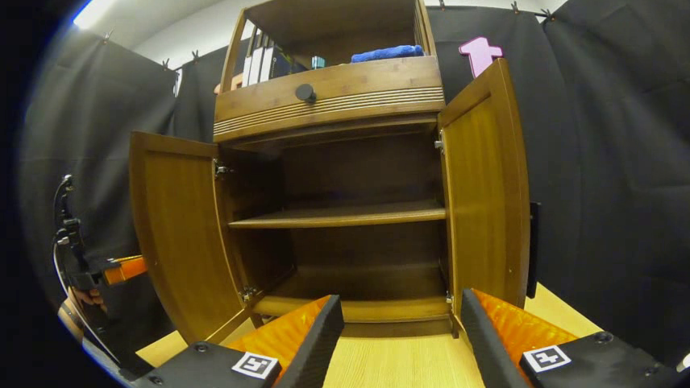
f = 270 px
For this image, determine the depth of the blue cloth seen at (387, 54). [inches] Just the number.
19.3
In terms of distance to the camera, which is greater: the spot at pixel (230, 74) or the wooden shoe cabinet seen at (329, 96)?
spot at pixel (230, 74)
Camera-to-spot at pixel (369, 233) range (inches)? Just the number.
33.1
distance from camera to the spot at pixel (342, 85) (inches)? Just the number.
18.9
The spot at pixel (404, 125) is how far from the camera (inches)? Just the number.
19.0
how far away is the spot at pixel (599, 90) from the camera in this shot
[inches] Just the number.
20.1
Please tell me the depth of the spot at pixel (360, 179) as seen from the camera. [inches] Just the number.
32.6
